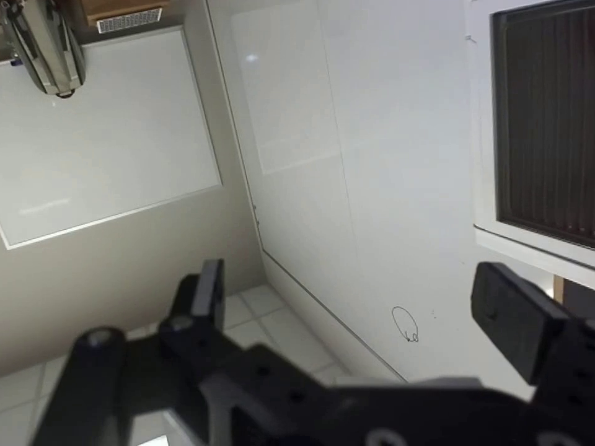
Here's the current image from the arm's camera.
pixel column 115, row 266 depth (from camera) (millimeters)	2491
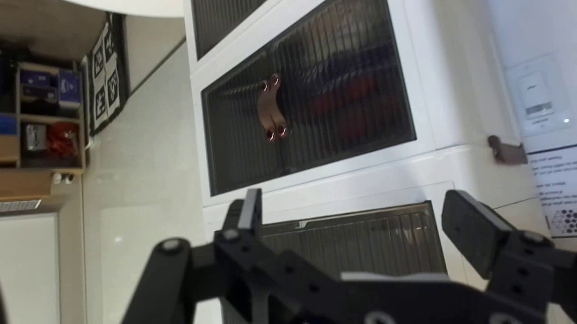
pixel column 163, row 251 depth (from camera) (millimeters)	103
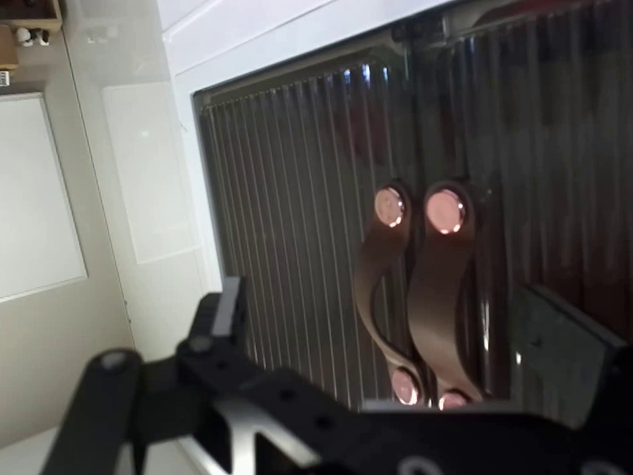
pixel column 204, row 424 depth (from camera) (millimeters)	115
